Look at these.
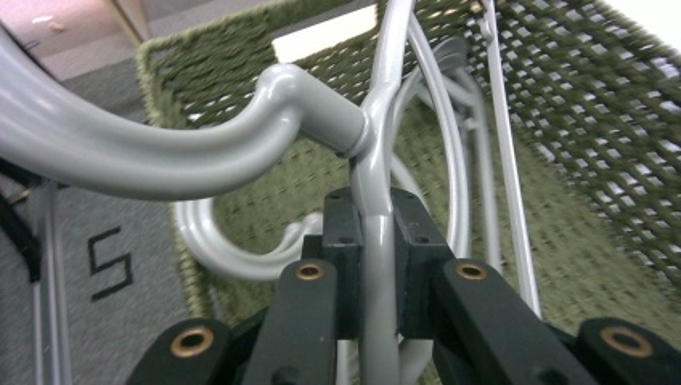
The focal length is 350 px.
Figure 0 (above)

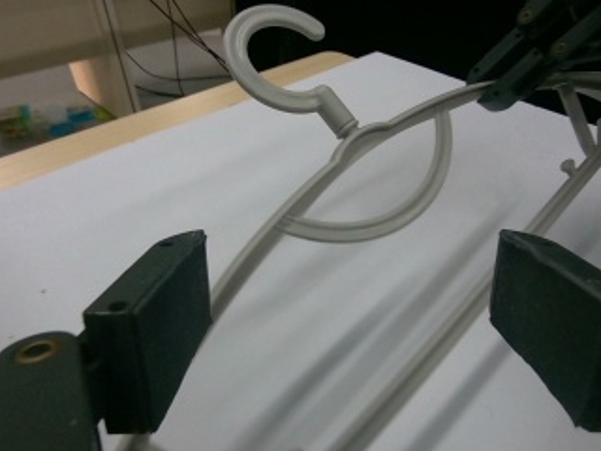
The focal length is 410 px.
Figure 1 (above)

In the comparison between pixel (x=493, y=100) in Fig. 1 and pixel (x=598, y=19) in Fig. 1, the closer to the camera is pixel (x=598, y=19) in Fig. 1.
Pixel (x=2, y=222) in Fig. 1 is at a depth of thirty-three centimetres.
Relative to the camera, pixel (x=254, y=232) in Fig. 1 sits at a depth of thirty-two centimetres.
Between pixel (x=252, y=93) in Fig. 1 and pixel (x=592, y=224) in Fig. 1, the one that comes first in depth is pixel (x=252, y=93) in Fig. 1.
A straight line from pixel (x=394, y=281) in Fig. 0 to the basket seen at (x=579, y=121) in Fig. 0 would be twenty-two centimetres long.
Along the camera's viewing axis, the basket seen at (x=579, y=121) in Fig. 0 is twenty-three centimetres out.
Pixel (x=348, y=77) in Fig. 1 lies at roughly fifty-five centimetres from the camera.
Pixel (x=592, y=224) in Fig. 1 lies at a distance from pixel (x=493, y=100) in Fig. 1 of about seventeen centimetres.
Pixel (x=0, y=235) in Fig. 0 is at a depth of one hundred nine centimetres.
